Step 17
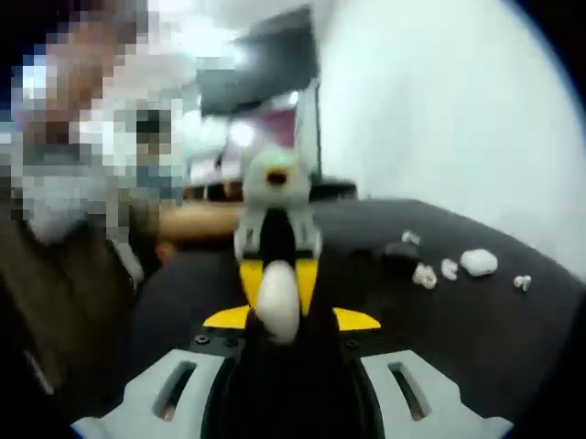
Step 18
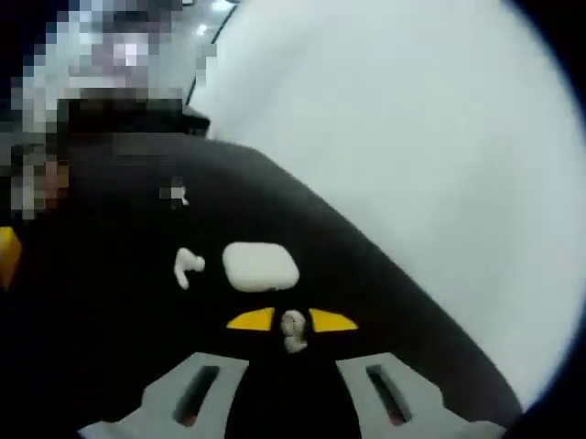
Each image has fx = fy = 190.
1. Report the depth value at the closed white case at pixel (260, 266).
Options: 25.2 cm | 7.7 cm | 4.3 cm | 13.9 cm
13.9 cm
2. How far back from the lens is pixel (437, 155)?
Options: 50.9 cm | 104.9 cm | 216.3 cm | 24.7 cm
24.7 cm
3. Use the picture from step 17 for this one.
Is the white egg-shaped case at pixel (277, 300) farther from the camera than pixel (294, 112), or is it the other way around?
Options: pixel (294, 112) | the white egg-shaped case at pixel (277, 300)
pixel (294, 112)
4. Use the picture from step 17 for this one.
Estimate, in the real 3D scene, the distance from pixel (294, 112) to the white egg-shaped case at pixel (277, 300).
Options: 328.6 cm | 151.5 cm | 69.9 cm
69.9 cm
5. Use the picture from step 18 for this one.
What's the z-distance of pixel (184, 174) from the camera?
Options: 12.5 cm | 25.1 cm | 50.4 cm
25.1 cm
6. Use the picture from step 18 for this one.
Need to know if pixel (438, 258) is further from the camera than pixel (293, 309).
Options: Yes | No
Yes
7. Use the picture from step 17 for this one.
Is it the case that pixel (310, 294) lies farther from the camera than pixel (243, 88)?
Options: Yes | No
No
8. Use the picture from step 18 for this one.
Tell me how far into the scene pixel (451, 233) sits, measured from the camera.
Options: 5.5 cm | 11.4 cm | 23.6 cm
23.6 cm
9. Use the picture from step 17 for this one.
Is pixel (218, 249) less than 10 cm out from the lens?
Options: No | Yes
No
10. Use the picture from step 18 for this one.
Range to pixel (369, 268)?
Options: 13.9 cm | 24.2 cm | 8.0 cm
24.2 cm
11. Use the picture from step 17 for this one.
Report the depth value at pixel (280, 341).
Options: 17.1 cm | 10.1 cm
10.1 cm
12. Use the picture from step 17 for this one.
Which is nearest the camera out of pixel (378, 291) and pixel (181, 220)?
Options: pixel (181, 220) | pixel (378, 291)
pixel (378, 291)
